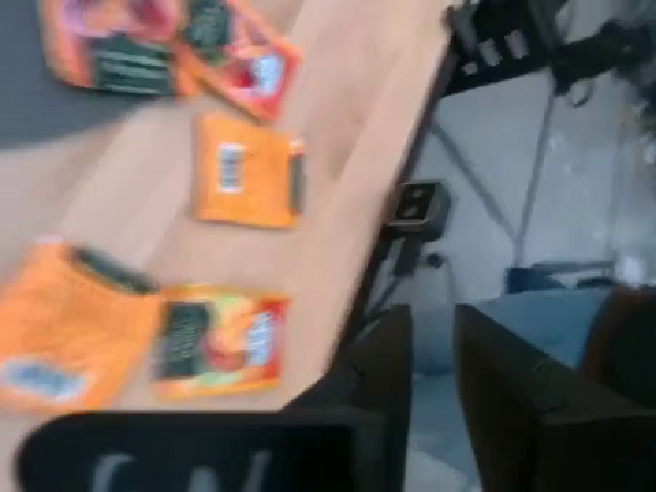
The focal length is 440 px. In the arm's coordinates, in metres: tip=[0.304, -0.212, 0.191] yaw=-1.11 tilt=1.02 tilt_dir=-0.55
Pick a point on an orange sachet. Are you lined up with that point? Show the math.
Orange sachet: at (58, 342)
Going straight down, the gripper lands at: (113, 315)
Offset right in the picture ≈ -0.022 m
Offset up in the picture ≈ -0.011 m
Picture right, in the arm's axes = (cos(yaw), sin(yaw)) = (cos(-1.11), sin(-1.11)) = (0.445, -0.896)
Picture up, in the arm's axes = (-sin(yaw), cos(yaw)) = (0.896, 0.445)
Move = offset right × picture right + offset up × picture up = -0.022 × (0.445, -0.896) + (-0.011) × (0.896, 0.445) = (-0.020, 0.015) m
New position = tip + move = (0.304, -0.212) + (-0.020, 0.015) = (0.284, -0.197) m
Length of the move = √((-0.020)² + 0.015²) = 0.025 m
Lined up (within 0.02 m)? 0.025 ≥ 0.02, so no
